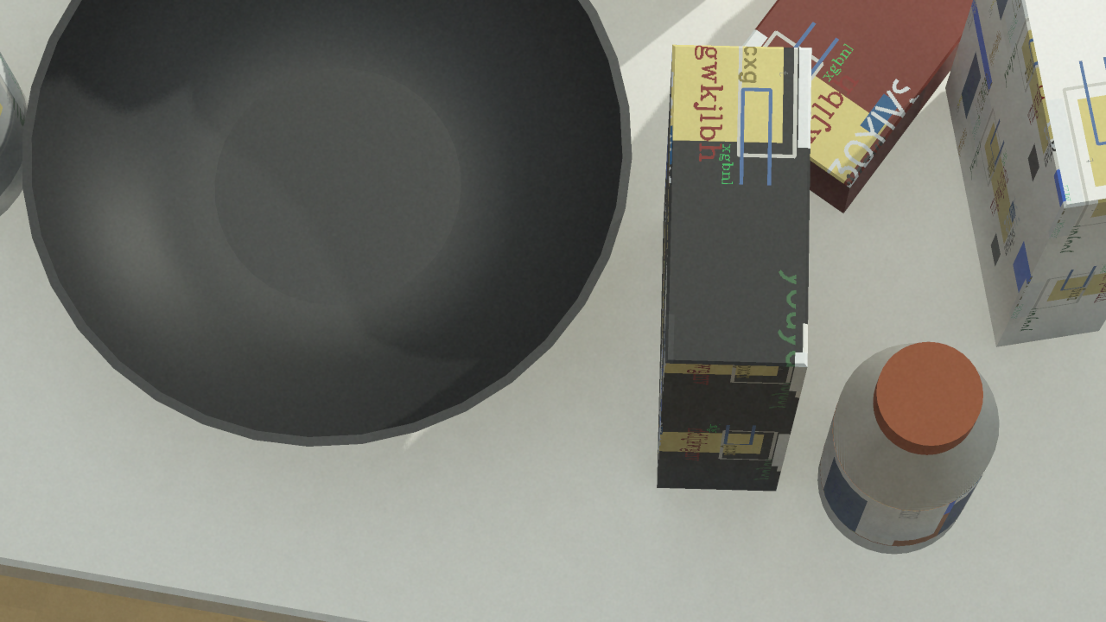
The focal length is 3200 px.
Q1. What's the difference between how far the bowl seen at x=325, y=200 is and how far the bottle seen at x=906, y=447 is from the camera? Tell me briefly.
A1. 5.5 inches, approximately.

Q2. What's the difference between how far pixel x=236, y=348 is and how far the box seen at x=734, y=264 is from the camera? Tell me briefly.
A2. 6.5 inches, approximately.

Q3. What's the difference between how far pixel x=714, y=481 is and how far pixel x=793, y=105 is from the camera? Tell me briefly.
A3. 5.5 inches, approximately.

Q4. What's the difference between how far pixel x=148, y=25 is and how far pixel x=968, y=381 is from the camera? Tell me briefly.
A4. 5.5 inches, approximately.

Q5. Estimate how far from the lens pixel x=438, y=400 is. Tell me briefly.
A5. Its depth is about 39.2 inches.

